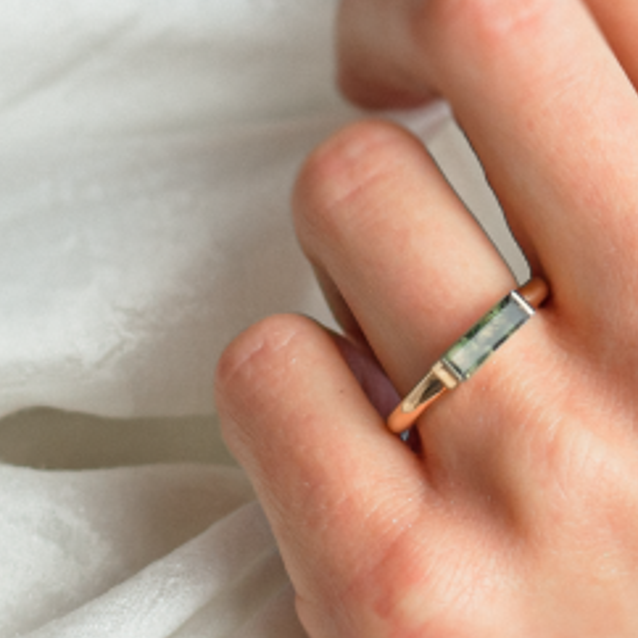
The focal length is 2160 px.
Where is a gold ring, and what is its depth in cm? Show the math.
Position in the image: (470, 351)
Endpoints: (391, 428), (544, 280)
Apparent size = √((544 − 391)² + (428 − 280)²) = 213 px
True size ≈ 1.9 cm
Distance from the camera = focal length × true size ÷ apparent size = 2160 × 1.9 ÷ 213 = 19.3 cm
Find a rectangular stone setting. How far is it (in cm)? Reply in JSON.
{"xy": [489, 336], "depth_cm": 19.1}
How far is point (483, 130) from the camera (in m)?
0.195
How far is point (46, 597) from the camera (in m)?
0.216
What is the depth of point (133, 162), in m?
0.239
